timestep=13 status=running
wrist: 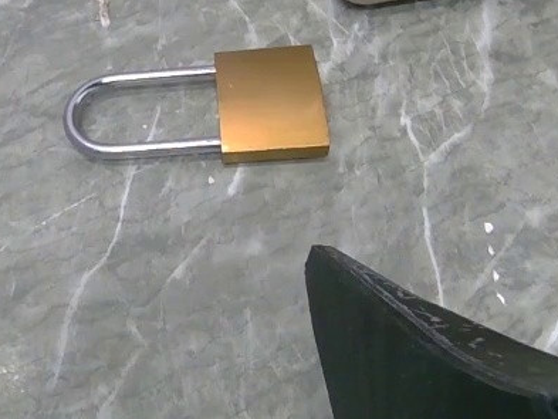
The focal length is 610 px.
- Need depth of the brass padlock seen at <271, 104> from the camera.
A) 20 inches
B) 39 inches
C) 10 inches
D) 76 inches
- C) 10 inches
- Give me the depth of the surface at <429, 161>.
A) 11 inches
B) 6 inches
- A) 11 inches
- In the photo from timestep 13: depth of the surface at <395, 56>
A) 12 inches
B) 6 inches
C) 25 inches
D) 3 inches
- A) 12 inches
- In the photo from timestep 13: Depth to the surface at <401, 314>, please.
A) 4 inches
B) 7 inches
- A) 4 inches
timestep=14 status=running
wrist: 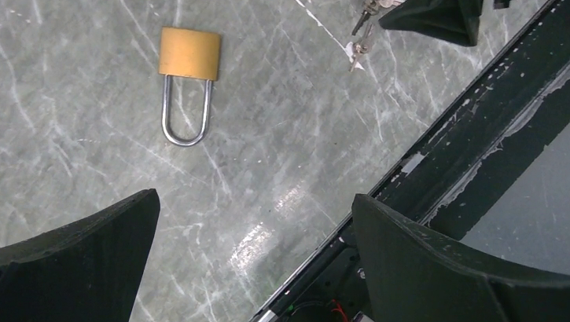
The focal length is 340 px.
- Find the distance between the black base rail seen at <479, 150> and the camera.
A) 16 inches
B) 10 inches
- A) 16 inches
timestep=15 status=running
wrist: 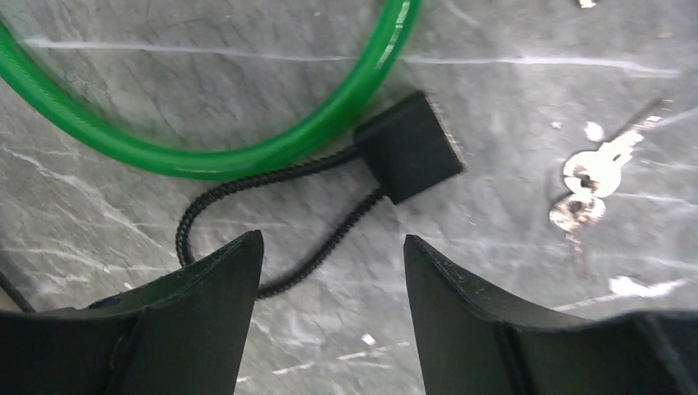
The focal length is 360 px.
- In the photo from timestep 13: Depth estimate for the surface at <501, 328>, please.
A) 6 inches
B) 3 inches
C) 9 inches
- C) 9 inches
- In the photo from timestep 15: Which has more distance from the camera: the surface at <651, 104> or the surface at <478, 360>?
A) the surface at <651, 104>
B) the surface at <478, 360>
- A) the surface at <651, 104>
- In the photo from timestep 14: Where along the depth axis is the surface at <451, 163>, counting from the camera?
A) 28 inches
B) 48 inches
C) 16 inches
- C) 16 inches
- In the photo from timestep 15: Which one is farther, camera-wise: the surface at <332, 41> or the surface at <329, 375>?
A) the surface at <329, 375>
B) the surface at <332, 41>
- A) the surface at <329, 375>
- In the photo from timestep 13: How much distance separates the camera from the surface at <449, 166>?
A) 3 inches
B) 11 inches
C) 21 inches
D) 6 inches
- B) 11 inches
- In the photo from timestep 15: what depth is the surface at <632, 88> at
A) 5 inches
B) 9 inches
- A) 5 inches
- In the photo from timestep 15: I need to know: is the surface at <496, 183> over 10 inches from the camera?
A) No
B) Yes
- A) No
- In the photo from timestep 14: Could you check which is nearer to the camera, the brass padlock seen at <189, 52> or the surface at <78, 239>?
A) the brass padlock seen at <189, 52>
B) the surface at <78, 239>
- B) the surface at <78, 239>
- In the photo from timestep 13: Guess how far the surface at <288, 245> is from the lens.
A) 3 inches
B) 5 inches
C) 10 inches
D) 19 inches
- C) 10 inches
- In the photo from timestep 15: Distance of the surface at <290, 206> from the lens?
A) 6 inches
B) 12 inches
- A) 6 inches
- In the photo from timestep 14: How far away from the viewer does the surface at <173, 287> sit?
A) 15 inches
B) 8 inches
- A) 15 inches
